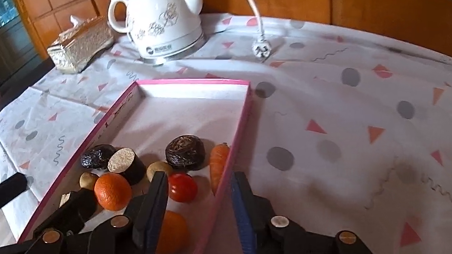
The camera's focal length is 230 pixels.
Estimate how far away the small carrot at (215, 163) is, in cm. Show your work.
Real size ≈ 4.2 cm
Edge pixels: (210, 183), (222, 143)
Size in the image = √((222 - 210)² + (183 - 143)²) = 42 px
Distance from the camera = focal length · real size / size in the image = 230 · 4.2 / 42 = 23.0 cm
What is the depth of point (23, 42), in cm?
326.4
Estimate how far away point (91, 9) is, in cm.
75.4
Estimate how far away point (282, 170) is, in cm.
21.9
